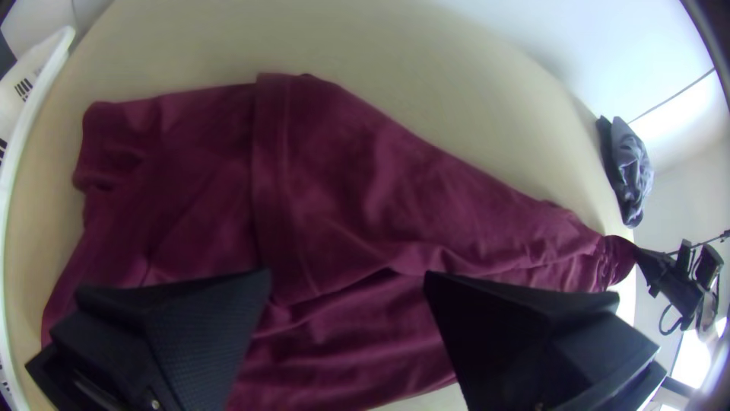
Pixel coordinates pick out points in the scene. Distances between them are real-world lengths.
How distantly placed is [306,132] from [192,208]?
8.5 centimetres

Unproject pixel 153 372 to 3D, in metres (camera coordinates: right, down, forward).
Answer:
(-0.042, 0.035, 0.037)

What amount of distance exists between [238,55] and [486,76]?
0.972 ft

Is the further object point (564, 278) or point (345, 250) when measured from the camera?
point (564, 278)

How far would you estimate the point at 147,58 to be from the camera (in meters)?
0.163

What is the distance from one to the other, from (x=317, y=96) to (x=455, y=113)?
14.8 cm

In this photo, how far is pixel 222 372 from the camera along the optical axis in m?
0.066

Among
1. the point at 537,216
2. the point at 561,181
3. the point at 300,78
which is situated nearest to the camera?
the point at 300,78

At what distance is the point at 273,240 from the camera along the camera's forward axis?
0.427ft

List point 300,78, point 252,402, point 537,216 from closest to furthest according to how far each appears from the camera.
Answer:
point 252,402 < point 300,78 < point 537,216

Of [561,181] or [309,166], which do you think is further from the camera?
[561,181]

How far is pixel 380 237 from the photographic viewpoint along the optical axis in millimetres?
157

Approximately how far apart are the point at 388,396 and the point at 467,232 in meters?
0.130

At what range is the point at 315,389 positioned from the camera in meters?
0.138

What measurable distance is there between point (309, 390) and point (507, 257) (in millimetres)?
179

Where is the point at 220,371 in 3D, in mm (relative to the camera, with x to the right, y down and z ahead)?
(-40, 51, 65)

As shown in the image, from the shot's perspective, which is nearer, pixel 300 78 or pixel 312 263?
pixel 312 263

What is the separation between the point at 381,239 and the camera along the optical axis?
156 mm

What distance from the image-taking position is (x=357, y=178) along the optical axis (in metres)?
0.164

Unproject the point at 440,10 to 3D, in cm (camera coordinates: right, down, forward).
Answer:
(14.7, -31.3, 30.2)

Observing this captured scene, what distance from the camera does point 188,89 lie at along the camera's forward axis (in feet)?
0.554

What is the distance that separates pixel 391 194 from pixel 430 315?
0.089 m

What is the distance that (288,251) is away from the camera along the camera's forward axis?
129 mm
